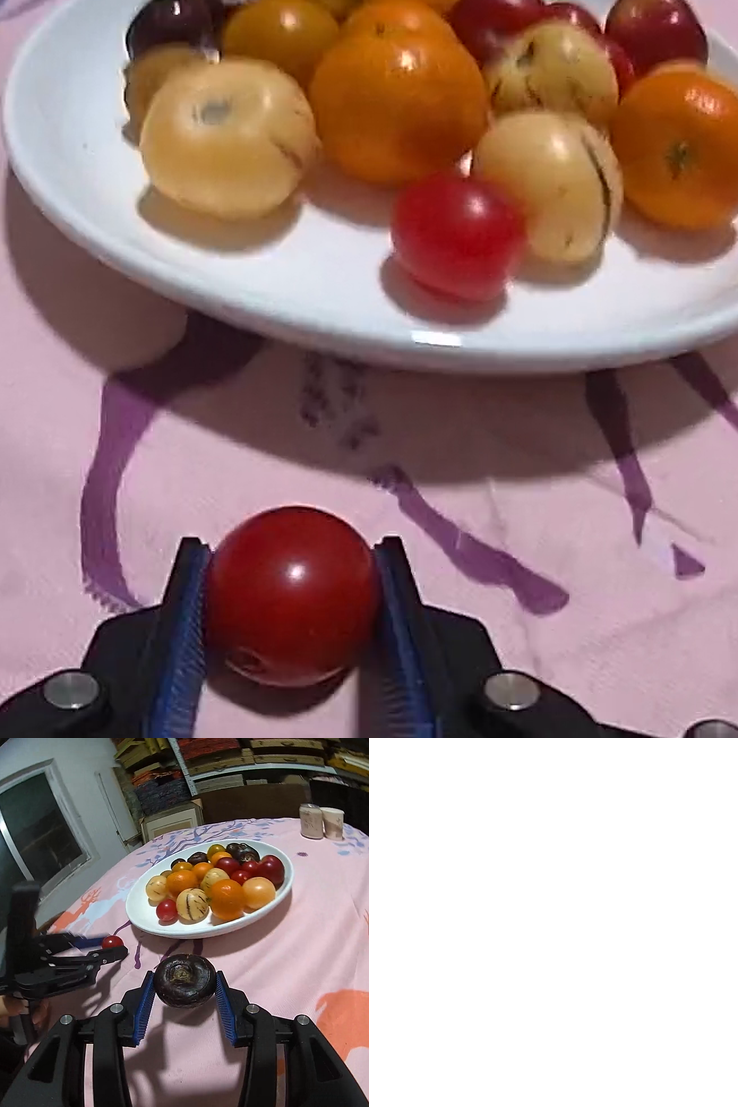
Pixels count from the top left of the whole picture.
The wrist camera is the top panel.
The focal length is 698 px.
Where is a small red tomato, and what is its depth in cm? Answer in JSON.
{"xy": [294, 595], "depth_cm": 10.1}
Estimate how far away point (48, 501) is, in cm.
13.6
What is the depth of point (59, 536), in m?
0.132
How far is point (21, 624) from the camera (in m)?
0.121
